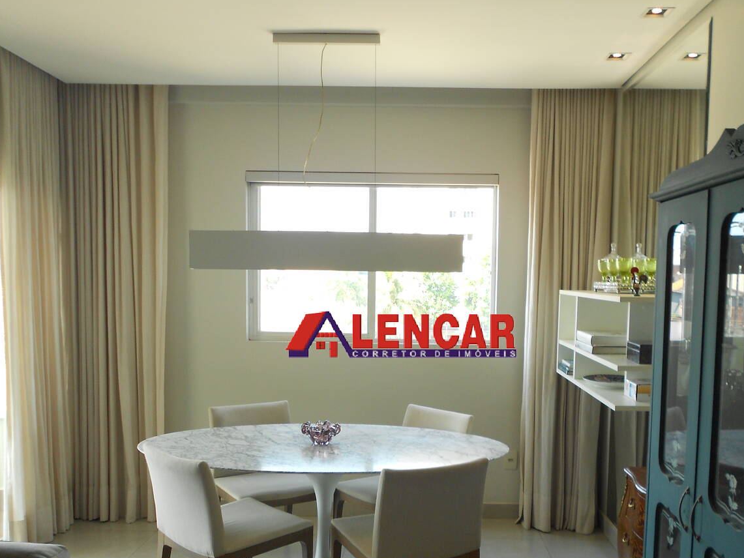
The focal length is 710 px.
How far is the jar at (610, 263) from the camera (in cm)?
417.3
